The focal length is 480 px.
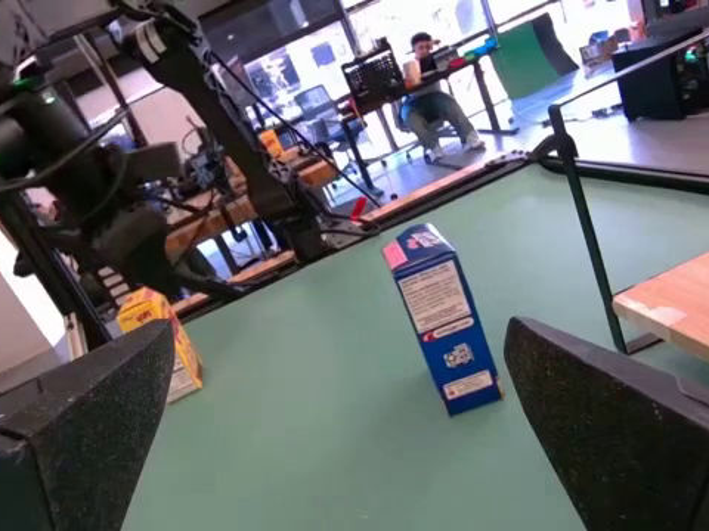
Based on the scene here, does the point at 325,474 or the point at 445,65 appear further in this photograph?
the point at 445,65

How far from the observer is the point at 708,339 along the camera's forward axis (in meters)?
0.28

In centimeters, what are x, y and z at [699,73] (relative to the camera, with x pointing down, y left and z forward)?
(-112.3, -199.5, 300.1)

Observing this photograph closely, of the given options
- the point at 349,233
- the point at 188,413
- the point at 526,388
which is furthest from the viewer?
the point at 349,233

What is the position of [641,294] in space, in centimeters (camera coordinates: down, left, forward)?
(1.9, -18.7, 33.5)

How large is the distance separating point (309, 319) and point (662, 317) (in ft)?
1.26

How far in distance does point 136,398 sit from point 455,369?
0.29 metres

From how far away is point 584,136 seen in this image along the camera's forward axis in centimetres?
352.5

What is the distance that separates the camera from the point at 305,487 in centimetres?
34.9

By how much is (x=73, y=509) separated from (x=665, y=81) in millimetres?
3751

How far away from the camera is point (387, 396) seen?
411 millimetres

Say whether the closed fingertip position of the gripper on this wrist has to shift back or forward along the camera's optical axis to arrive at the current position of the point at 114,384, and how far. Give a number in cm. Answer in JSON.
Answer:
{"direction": "back", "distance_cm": 3.4}

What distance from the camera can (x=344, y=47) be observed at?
128.49 inches

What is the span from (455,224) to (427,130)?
2.78 metres

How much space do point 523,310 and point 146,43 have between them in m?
0.49

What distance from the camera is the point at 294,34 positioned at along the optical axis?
317.6 cm

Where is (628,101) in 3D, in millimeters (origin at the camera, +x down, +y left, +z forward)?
(-1115, -1842, 3441)

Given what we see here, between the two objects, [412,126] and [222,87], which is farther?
[412,126]

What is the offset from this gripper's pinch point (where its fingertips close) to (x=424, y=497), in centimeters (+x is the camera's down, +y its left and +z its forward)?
(12.7, -4.4, 19.7)

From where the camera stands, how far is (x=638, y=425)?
7.6 centimetres

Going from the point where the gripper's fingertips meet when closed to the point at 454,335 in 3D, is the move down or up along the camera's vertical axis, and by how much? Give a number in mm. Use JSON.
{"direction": "down", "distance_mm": 29}

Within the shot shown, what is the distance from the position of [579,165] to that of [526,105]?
10.487 feet

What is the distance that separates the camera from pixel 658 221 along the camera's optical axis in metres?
0.50

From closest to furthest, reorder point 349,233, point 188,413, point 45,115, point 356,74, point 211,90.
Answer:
point 45,115, point 188,413, point 211,90, point 349,233, point 356,74

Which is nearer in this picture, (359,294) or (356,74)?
(359,294)

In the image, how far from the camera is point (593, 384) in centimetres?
8.4

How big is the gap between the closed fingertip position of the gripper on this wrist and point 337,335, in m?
0.43
